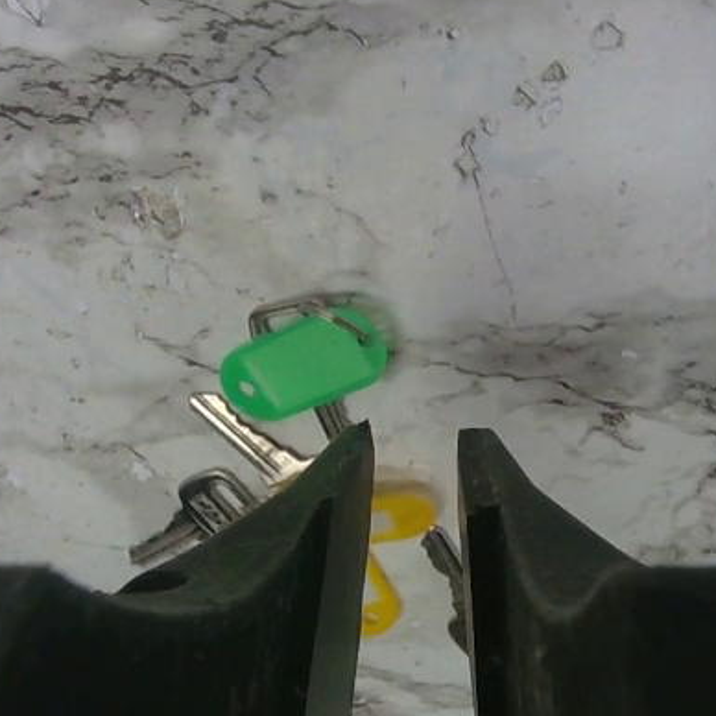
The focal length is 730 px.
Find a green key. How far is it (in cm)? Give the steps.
Pixel: (323, 357)
Opposite edges: (281, 329), (325, 401)
Span in pixels = sqrt((325 - 281)**2 + (401 - 329)**2) = 84 px
True span ~ 2.1 cm
Distance = focal length * true span / span in pixels = 730 * 2.1 / 84 = 18.2 cm
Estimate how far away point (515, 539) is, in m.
0.087
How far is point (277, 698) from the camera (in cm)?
6.5
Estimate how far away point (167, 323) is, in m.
0.183
